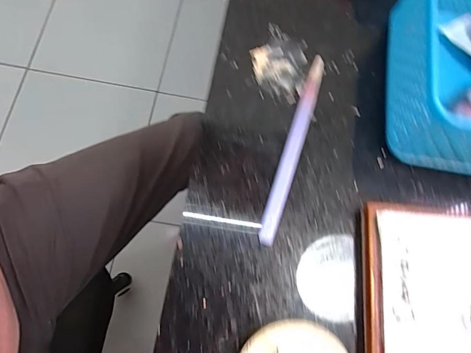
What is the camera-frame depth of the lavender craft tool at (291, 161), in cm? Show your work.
Opposite edges: (321, 56), (262, 245)
Real size parallel to the image plane ~ 13.6 cm
Size in pixels = sqrt((321 - 262)**2 + (245 - 56)**2) = 198 px
Focal length ~ 340 px
Distance = focal length * real size / size in pixels = 340 * 13.6 / 198 = 23.4 cm
